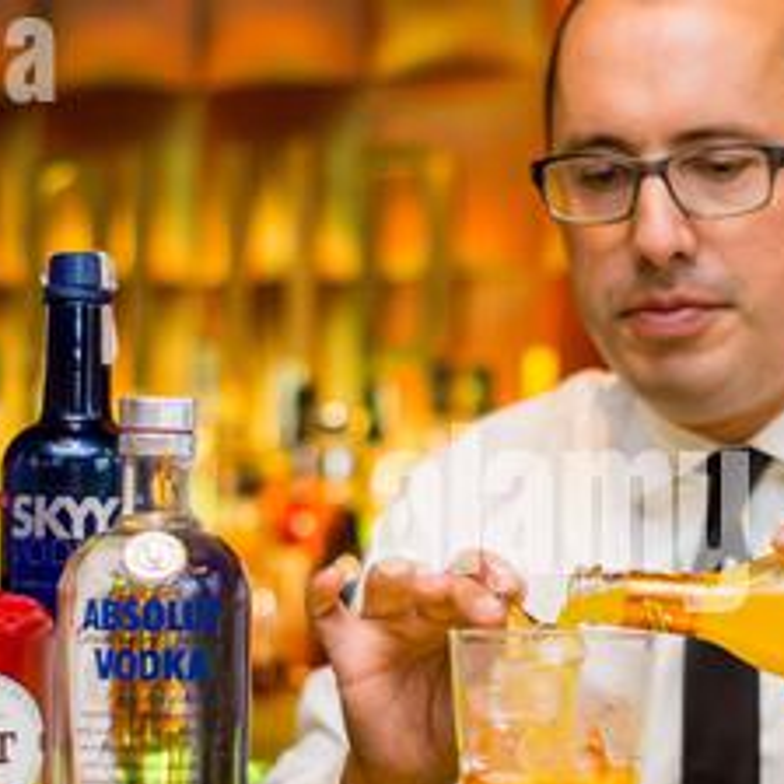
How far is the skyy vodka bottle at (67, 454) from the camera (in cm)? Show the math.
Edges: (51, 253), (51, 613)
True span ≈ 21.0 cm
Span in pixels = 613 - 253 = 360 px
Focal length ≈ 2140 px
Depth = focal length × true span / span in pixels = 2140 × 21.0 / 360 = 124.8 cm
